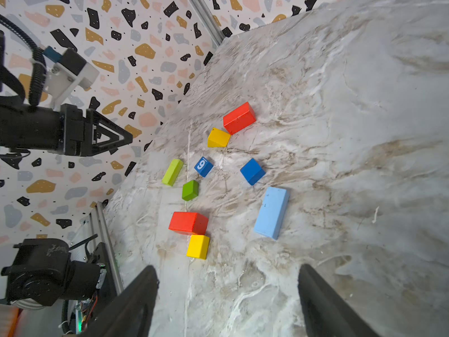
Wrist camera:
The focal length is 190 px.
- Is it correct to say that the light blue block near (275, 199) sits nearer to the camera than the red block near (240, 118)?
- Yes.
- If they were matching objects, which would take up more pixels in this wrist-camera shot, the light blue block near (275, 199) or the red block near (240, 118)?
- The light blue block.
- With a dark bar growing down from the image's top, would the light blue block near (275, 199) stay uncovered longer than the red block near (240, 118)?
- Yes.
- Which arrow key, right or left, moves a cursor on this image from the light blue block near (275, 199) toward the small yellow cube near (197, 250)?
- Left.
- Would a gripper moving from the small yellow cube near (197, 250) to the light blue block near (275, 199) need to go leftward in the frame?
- No.
